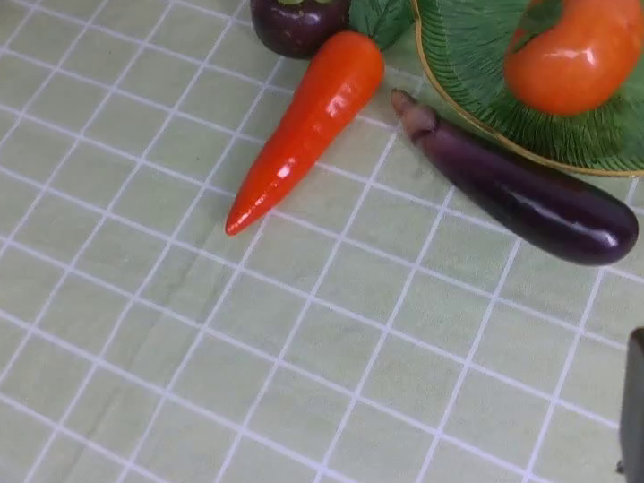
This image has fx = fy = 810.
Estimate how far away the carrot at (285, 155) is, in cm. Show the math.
Physical span ~ 14.2 cm
Edges: (228, 234), (370, 39)
Span in the image = sqrt((370 - 228)**2 + (234 - 39)**2) = 241 px
Depth = focal length * physical span / span in the image = 810 * 14.2 / 241 = 47.7 cm
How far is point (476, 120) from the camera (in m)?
0.45
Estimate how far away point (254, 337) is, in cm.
45.4
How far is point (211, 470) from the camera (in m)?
0.42
